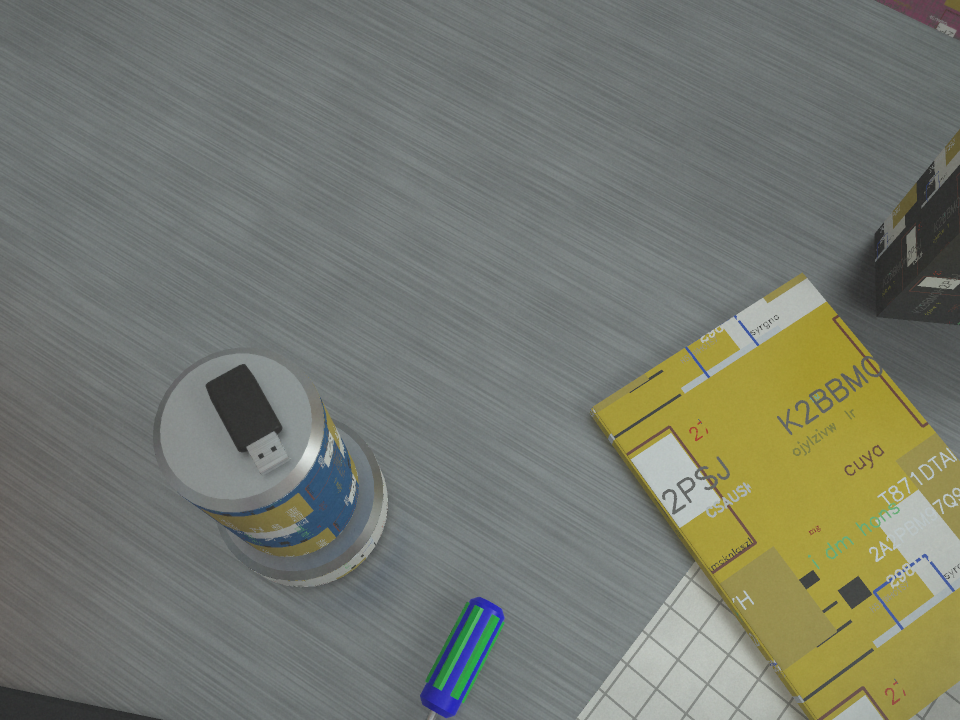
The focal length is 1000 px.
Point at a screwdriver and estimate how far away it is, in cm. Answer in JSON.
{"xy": [462, 657], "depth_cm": 48.4}
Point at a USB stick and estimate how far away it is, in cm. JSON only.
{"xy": [248, 417], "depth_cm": 37.5}
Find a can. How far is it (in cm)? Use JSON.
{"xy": [232, 479], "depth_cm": 37.4}
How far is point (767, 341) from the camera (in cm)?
54.8
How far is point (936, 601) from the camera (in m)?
0.501
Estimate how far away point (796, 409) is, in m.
0.535
